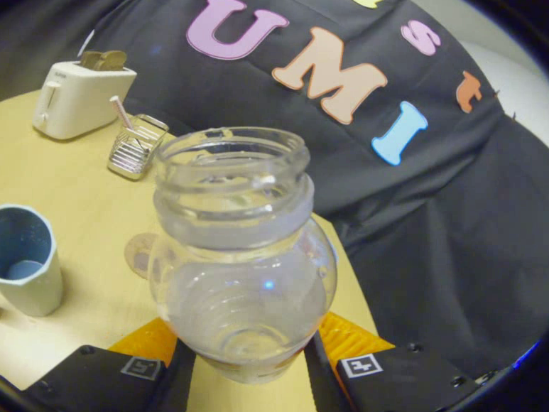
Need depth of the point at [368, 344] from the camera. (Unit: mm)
about 86 millimeters
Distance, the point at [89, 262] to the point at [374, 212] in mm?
about 982 millimeters
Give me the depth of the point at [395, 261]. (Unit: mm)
about 887 millimeters
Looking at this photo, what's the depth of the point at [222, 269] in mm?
about 72 millimeters
